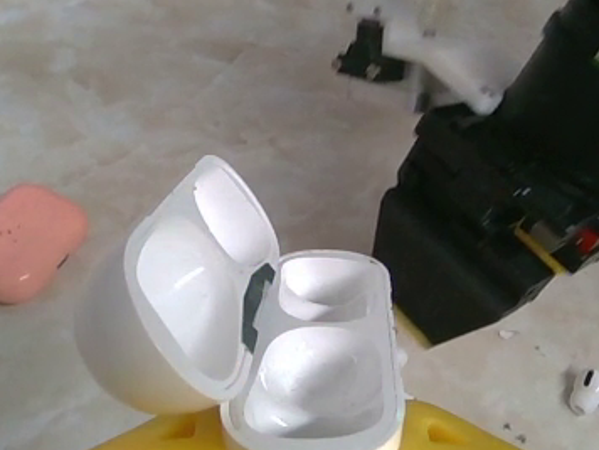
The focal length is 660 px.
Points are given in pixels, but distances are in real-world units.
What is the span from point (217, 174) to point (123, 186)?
0.260 m

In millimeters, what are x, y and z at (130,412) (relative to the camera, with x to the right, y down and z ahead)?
(-71, 78, 280)

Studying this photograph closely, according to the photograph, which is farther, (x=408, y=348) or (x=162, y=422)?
(x=408, y=348)

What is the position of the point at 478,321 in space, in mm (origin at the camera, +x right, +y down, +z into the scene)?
(60, 32, 224)

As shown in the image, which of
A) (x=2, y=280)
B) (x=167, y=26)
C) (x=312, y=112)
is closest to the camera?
(x=2, y=280)

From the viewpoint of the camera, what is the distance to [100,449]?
0.075 m

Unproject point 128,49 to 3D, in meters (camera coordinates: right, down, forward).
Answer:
(-0.111, -0.114, 0.428)

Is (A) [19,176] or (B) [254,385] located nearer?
(B) [254,385]

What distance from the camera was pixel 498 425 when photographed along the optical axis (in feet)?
1.012

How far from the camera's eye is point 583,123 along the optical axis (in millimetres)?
203

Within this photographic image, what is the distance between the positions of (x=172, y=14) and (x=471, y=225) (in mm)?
319

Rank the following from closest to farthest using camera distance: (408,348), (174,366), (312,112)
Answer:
(174,366) → (408,348) → (312,112)

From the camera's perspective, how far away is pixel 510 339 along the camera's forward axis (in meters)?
0.340

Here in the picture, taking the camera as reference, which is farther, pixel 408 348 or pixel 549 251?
pixel 408 348

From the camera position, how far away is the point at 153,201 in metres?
0.353

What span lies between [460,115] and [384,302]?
13.7 cm

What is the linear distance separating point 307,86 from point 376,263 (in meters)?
0.340

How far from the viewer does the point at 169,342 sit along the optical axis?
6.7cm

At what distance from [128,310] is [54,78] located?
0.369m

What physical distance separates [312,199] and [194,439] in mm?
303

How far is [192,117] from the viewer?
0.400 metres

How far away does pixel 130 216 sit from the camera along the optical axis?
1.128 feet

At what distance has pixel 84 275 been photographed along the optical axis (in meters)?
0.317
